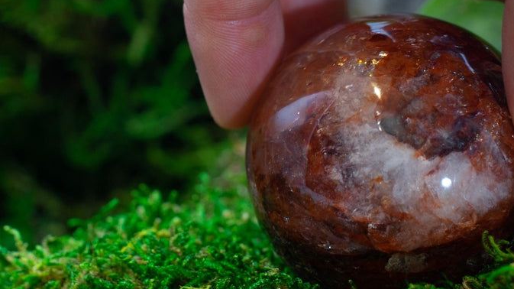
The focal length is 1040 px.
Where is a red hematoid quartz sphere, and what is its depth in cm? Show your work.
Location: (389, 156)
Edge pixels: (256, 209), (505, 108)
Apparent size = √((505 − 256)² + (209 − 108)²) = 269 px
Actual size ≈ 5.0 cm
Depth = focal length × actual size ÷ apparent size = 1040 × 5.0 ÷ 269 = 19.3 cm
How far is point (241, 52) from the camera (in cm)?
22.3
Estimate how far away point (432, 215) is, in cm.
18.8
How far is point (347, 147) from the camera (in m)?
0.192
